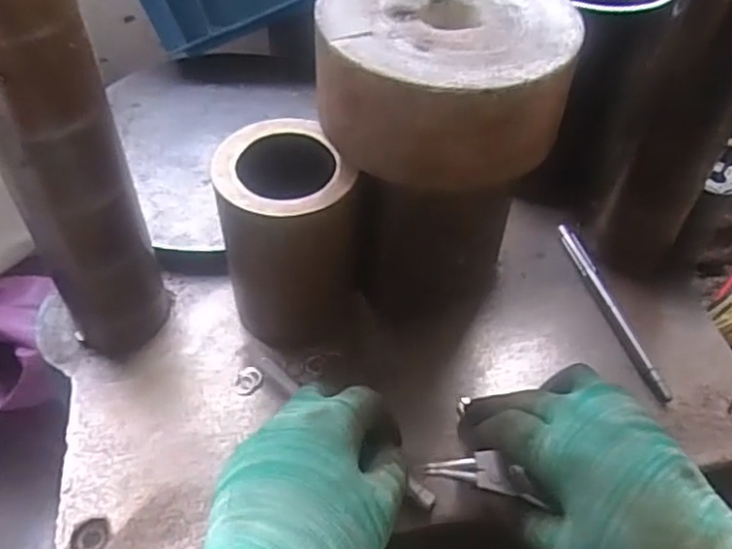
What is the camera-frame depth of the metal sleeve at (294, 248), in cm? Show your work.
Opposite edges: (272, 119), (314, 343)
Real size across the view ≈ 15.1 cm
Apparent size = √((314 − 272)² + (343 − 119)²) = 228 px
Focal length ≈ 680 px
Distance from the camera = focal length × real size / apparent size = 680 × 15.1 / 228 = 45.0 cm
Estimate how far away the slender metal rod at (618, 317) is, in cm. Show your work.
Opposite edges: (559, 225), (666, 403)
Real size across the view ≈ 15.7 cm
Apparent size = √((666 − 559)² + (403 − 225)²) = 208 px
Distance from the camera = focal length × real size / apparent size = 680 × 15.7 / 208 = 51.3 cm
